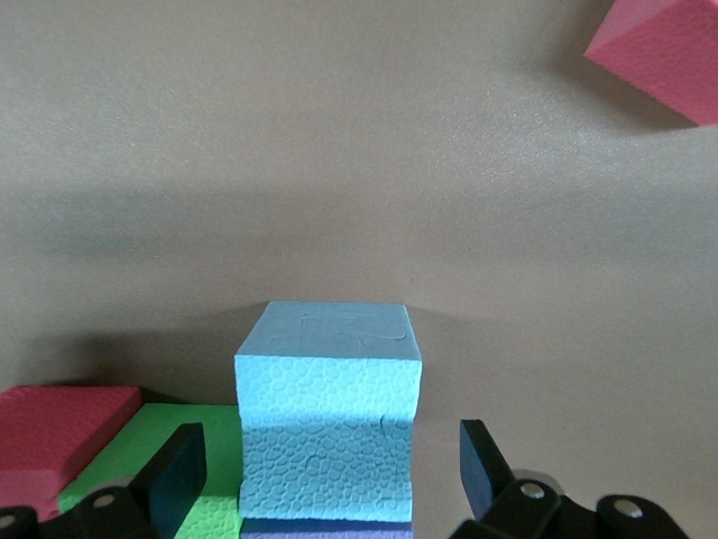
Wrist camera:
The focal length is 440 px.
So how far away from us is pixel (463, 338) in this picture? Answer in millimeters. 197
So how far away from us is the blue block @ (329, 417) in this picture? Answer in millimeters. 138
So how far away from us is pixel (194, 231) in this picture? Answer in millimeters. 185
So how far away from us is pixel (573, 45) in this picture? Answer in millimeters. 172
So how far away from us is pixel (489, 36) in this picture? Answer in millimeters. 171
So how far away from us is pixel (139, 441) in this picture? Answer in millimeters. 171
